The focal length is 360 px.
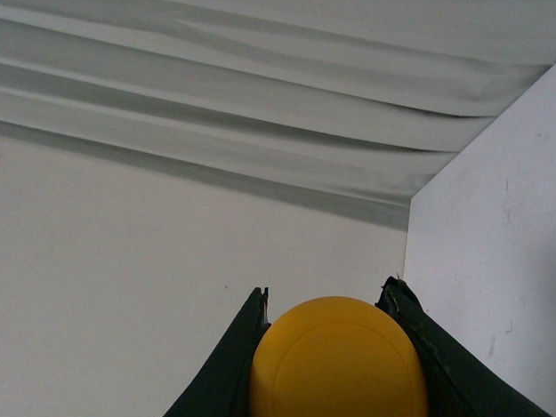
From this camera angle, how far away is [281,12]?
1.412 feet

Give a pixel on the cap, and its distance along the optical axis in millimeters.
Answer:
[338,371], 70 millimeters

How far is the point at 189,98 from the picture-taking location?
62.4 centimetres

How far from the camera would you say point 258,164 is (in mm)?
860

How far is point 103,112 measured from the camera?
0.73 meters

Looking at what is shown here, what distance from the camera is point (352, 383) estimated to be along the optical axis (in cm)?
6.9

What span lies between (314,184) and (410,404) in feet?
2.77

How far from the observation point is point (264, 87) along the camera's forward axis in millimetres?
573

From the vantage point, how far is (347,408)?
68 millimetres

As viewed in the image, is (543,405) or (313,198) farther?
(313,198)

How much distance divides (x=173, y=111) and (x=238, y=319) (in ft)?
2.19

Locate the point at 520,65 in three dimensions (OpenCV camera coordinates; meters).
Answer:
(0.328, -0.193, 0.474)

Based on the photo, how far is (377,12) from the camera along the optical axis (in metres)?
0.41

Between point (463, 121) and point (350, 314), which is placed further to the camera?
point (463, 121)

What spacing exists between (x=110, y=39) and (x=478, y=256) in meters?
0.66

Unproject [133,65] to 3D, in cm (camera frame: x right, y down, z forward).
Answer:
(-23.1, -23.0, 56.9)

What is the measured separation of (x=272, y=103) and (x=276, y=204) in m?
0.36

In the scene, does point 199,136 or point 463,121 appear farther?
point 199,136
